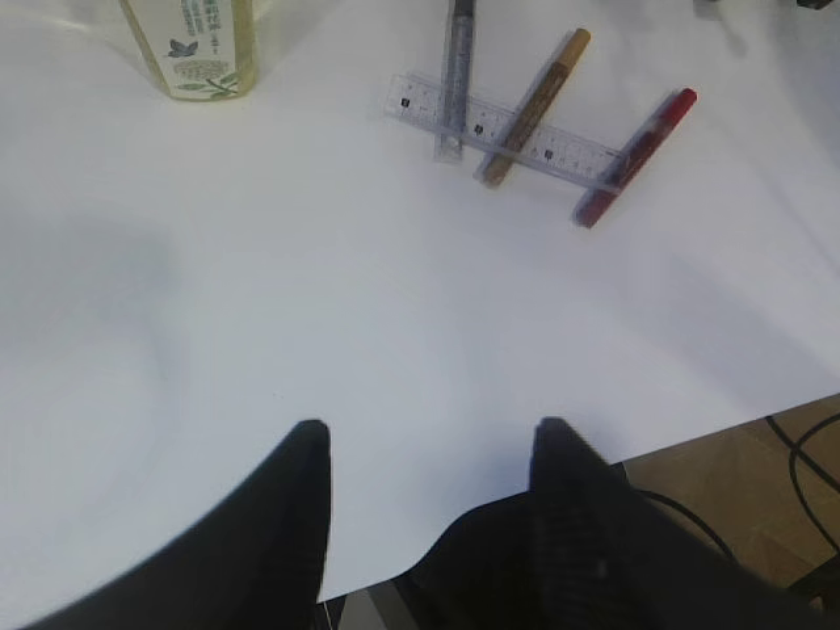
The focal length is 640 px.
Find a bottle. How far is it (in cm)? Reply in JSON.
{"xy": [197, 42], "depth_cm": 32.0}
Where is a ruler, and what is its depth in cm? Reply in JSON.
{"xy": [555, 151], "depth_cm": 43.7}
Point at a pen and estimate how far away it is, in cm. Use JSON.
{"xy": [634, 158], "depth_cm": 44.5}
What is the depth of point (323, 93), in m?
0.41
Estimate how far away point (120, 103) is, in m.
0.39
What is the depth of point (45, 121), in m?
0.38
